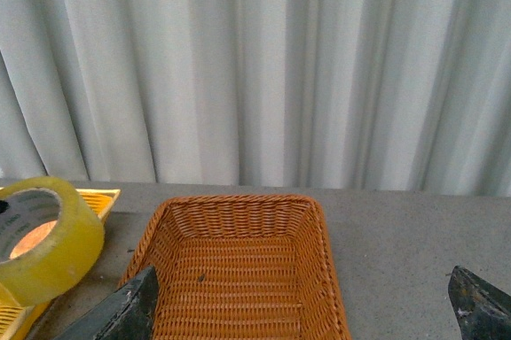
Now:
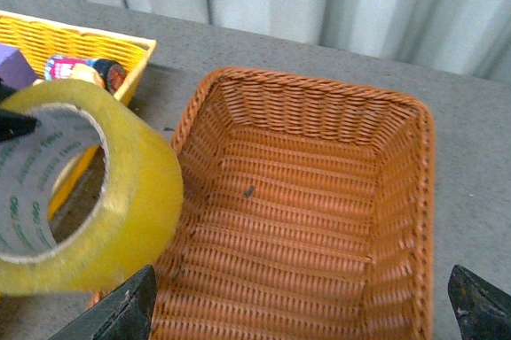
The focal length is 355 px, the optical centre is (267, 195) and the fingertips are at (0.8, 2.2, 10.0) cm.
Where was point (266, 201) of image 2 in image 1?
[215, 282]
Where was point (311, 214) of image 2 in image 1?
[251, 284]
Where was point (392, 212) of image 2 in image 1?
[308, 266]
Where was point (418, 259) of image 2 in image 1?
[328, 283]
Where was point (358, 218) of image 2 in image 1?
[287, 280]
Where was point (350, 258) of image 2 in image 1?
[286, 306]
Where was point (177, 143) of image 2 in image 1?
[141, 251]
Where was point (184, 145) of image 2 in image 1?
[149, 247]
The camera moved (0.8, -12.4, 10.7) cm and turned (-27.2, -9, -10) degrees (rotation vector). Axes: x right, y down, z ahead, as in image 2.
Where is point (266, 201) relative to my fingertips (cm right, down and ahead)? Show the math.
In image 1: (215, 282)
Lens distortion: small
With the camera's turn undone = (215, 282) rotated by (27.2, 9, 10) degrees = (273, 105)
Disparity in y = 105 - 201 = -96 px
Pixels from centre = 105 - 195 = -90 px
Depth = (focal length * move down - pixels from centre * move ahead) / disparity = (355 * (-12.4) - (-90) * 10.7) / (-96) = (-4402 - (-963)) / (-96) = -3439 / (-96) = 35.8 cm
Right of the camera = (x - centre x) * depth / focal length = (266 - 267) * 35.8 / 355 = -0.1 cm
Down from the camera = (y - centre y) * depth / focal length = (201 - 195) * 35.8 / 355 = 0.6 cm
Offset = (right, down, depth) - fingertips = (-0.1, 0.6, 35.8) - (0.8, 2.2, 10.0) = (-0.9, -1.6, 25.8) cm
Is that point where the fingertips would close? no
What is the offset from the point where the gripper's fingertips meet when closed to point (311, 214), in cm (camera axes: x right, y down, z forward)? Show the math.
In image 1: (251, 284)
Lens distortion: small
With the camera's turn undone = (251, 284) rotated by (27.2, 9, 10) degrees = (307, 114)
Disparity in y = 114 - 214 = -100 px
Pixels from centre = 114 - 195 = -81 px
Depth = (focal length * move down - pixels from centre * move ahead) / disparity = (355 * (-12.4) - (-81) * 10.7) / (-100) = (-4402 - (-866.7)) / (-100) = -3535.3 / (-100) = 35.4 cm
Right of the camera = (x - centre x) * depth / focal length = (311 - 267) * 35.4 / 355 = 4.4 cm
Down from the camera = (y - centre y) * depth / focal length = (214 - 195) * 35.4 / 355 = 1.9 cm
Offset = (right, down, depth) - fingertips = (4.4, 1.9, 35.4) - (0.8, 2.2, 10.0) = (3.6, -0.3, 25.4) cm
Is that point where the fingertips would close? no
